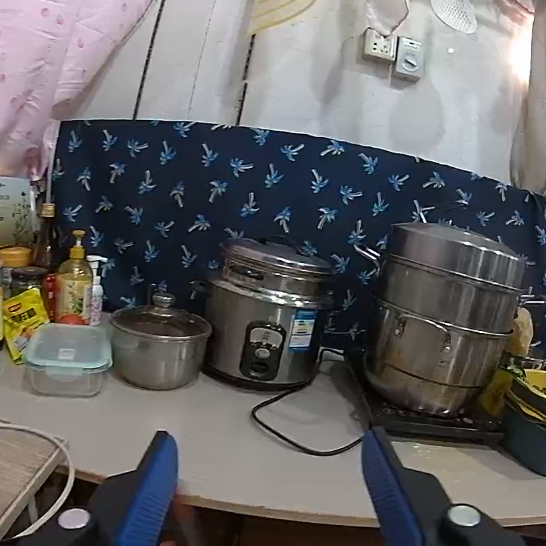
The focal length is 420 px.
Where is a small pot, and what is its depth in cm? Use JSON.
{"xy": [159, 344], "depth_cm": 69.1}
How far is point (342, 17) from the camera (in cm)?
91.3
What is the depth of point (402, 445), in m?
0.676
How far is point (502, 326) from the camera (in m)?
0.656
